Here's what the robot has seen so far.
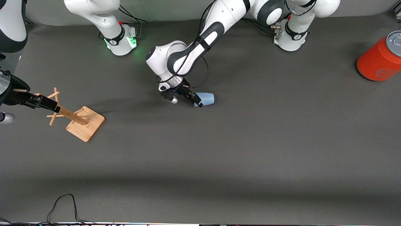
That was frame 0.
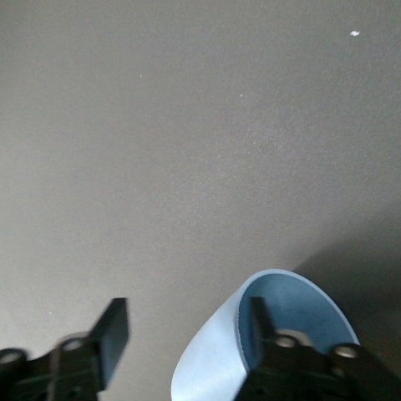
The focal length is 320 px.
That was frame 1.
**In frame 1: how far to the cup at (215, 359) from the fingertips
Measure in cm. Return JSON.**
{"value_cm": 2.0}

